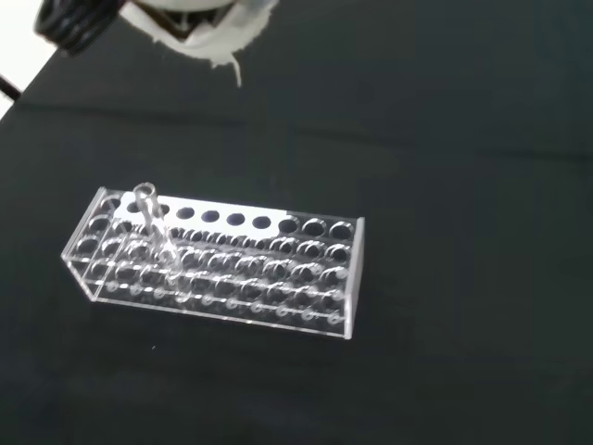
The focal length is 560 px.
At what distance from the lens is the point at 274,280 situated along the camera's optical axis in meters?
0.512

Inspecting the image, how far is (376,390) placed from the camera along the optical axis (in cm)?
47.2

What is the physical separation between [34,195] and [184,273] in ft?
0.784

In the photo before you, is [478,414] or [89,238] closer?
[478,414]

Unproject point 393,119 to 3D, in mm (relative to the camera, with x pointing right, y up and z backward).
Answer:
(114, 127, -688)

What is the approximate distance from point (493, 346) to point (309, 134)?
0.322m

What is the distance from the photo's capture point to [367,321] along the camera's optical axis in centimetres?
51.5

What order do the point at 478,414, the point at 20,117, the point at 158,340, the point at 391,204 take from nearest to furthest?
the point at 478,414
the point at 158,340
the point at 391,204
the point at 20,117

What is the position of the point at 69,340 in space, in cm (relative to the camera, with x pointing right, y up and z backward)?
(-20.6, -10.6, -51.4)

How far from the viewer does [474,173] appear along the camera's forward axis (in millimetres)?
625

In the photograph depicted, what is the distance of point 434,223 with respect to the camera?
58.3 cm

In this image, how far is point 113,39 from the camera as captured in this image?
2.702 feet

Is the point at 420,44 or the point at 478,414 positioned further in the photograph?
the point at 420,44

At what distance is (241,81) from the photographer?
749 mm

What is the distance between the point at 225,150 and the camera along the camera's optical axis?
2.187 ft

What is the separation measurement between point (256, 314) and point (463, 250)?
0.213m

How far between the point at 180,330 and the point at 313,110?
0.329 m
